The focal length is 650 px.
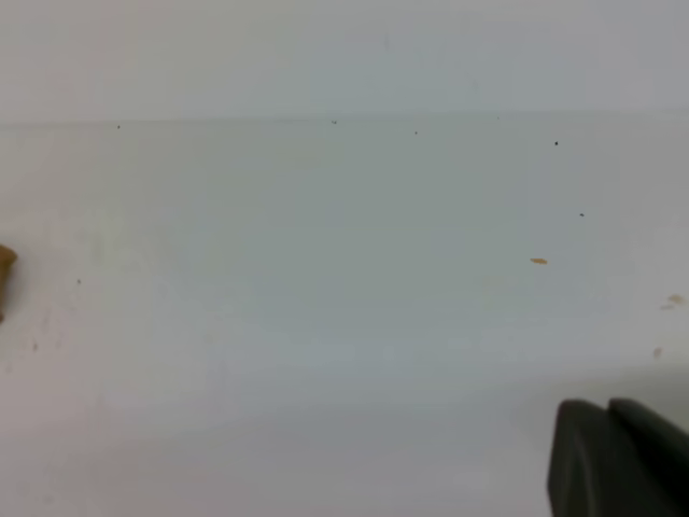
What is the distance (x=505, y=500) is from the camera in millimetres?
306

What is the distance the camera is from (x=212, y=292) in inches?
16.11

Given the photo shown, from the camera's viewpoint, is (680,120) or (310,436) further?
(680,120)

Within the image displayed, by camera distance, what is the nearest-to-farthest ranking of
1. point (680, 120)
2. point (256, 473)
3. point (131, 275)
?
1. point (256, 473)
2. point (131, 275)
3. point (680, 120)

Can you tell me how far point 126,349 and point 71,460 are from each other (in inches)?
2.91

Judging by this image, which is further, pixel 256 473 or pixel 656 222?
pixel 656 222

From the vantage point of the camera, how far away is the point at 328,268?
43.5 centimetres

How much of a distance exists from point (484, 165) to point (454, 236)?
111 millimetres

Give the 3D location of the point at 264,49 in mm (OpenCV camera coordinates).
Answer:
(-58, -193, 555)

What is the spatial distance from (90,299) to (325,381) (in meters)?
0.154

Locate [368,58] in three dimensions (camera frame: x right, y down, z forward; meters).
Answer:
(0.031, -0.188, 0.564)

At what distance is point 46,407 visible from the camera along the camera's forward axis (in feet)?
1.089

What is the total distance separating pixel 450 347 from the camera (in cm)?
38.3

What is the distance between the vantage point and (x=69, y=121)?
564mm

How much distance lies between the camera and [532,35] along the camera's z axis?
0.559 m

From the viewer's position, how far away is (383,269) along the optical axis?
0.437m

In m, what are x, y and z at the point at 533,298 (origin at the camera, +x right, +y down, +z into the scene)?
(0.129, 0.014, 0.422)

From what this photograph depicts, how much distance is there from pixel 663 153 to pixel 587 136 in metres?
0.065

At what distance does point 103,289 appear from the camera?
0.406 m

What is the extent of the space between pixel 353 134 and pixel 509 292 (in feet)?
0.760

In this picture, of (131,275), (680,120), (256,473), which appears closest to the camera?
(256,473)

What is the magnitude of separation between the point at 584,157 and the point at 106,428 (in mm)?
443
